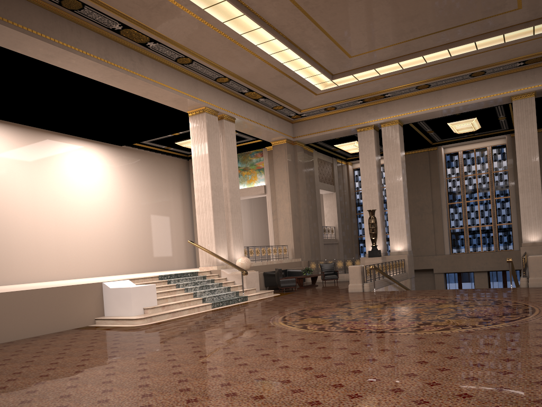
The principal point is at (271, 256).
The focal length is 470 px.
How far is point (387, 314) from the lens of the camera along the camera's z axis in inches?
357

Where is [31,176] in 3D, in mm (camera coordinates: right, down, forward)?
(-8214, -2753, 15992)

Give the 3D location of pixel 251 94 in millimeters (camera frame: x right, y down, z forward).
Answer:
(-723, -5934, 16995)

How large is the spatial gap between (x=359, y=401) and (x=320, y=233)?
63.3 ft

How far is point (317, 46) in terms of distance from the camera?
549 inches

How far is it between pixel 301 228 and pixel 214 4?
11.3 meters

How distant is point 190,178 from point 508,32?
14.7 meters

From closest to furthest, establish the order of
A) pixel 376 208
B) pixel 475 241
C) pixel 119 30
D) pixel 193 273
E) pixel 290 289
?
pixel 119 30 → pixel 193 273 → pixel 290 289 → pixel 376 208 → pixel 475 241

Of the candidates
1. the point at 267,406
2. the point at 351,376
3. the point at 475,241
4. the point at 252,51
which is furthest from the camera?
the point at 475,241

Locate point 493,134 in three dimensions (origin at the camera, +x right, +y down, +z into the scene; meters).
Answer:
(10.88, -5.98, 22.86)

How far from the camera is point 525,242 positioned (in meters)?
16.6

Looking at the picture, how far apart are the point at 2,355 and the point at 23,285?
602 cm

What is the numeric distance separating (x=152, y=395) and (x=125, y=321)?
6114 mm

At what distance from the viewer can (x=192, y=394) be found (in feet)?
15.0

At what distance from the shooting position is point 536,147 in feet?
53.7

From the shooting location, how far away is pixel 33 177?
52.6 ft

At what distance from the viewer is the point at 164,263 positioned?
21434mm

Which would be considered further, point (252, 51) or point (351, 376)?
point (252, 51)

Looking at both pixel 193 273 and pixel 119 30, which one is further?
pixel 193 273

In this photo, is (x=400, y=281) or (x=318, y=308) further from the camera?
(x=400, y=281)

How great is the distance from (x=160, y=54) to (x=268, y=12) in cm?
340

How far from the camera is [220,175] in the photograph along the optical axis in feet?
52.4

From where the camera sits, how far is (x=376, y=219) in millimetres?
17976
